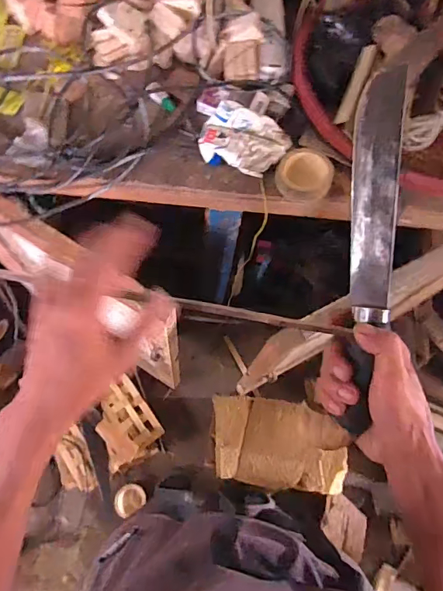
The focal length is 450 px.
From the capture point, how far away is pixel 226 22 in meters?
0.699

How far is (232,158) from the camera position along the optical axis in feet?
2.222

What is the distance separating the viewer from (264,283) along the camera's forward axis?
3.774ft

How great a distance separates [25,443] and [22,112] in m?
0.608

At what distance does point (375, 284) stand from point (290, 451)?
0.911m

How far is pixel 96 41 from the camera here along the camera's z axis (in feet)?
2.302

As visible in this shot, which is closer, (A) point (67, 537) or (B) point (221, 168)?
(B) point (221, 168)

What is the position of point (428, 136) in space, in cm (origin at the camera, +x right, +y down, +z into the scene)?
(33.3, -25.8, 71.0)

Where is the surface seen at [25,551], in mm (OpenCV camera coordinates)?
(-507, 655, 1191)

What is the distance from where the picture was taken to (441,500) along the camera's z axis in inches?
14.20

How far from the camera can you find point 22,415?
1.063 ft

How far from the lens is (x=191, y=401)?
1.352 metres

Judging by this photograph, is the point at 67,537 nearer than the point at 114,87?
No

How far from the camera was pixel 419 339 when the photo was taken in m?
1.329

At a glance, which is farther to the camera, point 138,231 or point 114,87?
point 114,87

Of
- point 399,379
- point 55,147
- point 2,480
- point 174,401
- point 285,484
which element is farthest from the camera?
point 174,401

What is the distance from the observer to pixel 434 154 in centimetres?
71.0

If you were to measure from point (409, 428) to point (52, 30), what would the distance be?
78.8 centimetres

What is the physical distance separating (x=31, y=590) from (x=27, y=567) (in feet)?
0.189

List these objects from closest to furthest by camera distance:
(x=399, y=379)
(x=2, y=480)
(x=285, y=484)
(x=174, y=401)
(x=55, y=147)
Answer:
1. (x=2, y=480)
2. (x=399, y=379)
3. (x=55, y=147)
4. (x=285, y=484)
5. (x=174, y=401)

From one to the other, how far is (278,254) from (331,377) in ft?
2.501

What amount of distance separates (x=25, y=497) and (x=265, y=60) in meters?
0.703

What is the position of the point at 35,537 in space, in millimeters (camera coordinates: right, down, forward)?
(-486, 626, 1198)
